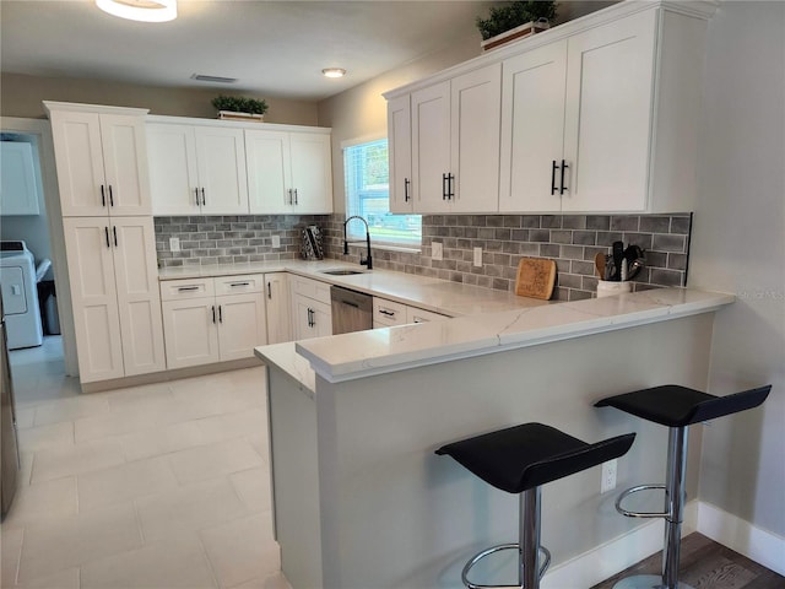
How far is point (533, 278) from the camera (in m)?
2.850
